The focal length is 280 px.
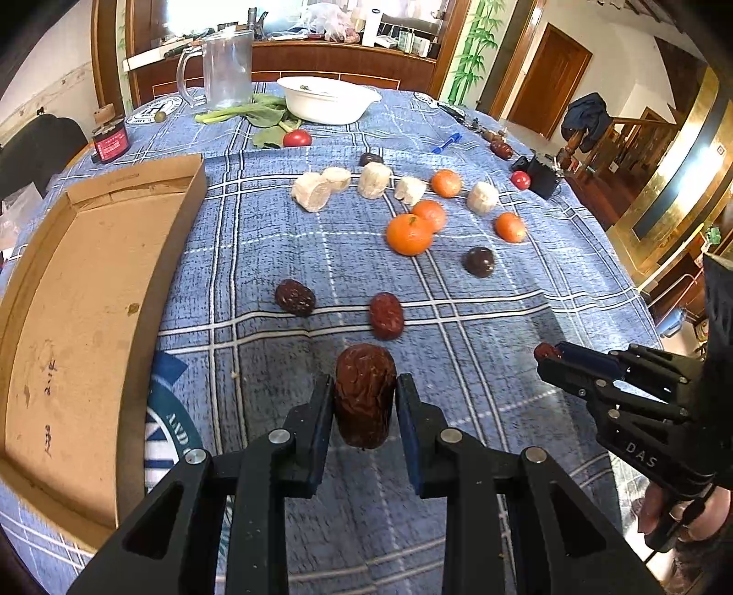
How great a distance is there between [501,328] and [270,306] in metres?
0.170

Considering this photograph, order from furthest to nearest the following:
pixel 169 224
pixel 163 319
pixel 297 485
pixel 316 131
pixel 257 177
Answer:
pixel 316 131, pixel 257 177, pixel 169 224, pixel 163 319, pixel 297 485

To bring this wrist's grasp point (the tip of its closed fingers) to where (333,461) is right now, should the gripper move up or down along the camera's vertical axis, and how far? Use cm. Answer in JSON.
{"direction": "down", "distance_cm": 4.7}

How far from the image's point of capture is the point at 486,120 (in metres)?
0.509

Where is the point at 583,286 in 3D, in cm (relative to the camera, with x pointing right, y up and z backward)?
(25.5, 2.6, -25.6)

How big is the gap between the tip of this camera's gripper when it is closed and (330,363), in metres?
0.040

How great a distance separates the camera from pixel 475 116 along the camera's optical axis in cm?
50.6

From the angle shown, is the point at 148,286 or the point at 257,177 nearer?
the point at 148,286

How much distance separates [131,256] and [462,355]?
0.895 feet

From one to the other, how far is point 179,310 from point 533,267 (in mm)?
316

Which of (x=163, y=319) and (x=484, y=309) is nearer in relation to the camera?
(x=163, y=319)

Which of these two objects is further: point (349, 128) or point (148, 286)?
point (349, 128)

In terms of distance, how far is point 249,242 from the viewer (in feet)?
0.663

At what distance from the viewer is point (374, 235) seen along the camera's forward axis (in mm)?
228

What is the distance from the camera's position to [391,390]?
0.113 metres

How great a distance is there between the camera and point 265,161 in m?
0.254

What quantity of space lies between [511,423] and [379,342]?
0.350 ft

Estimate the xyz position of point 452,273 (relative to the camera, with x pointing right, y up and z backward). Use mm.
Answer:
(72, 29, -222)

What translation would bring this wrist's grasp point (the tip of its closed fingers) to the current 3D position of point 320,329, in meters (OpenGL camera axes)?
(-0.028, 0.021, -0.044)

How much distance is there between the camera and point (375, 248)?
0.724 feet

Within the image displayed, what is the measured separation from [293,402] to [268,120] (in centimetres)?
36.8

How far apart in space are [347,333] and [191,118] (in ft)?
1.489

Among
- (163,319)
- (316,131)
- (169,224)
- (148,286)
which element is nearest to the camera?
(148,286)

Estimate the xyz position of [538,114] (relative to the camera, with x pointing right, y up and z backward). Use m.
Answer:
(2.859, 3.188, -3.144)

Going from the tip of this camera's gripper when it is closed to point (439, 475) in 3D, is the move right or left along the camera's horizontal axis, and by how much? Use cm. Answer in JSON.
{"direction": "right", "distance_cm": 2.1}

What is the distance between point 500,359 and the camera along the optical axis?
0.185m

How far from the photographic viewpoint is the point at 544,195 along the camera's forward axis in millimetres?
342
